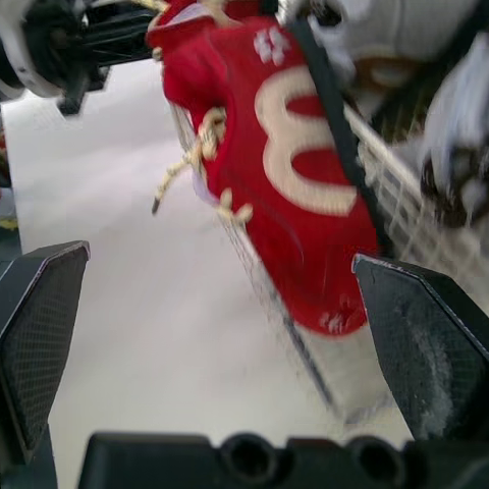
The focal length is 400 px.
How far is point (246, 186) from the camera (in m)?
0.162
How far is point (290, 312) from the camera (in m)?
0.177
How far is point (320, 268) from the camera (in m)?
0.164
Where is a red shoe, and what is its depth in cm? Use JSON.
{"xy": [274, 172], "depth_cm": 16.2}
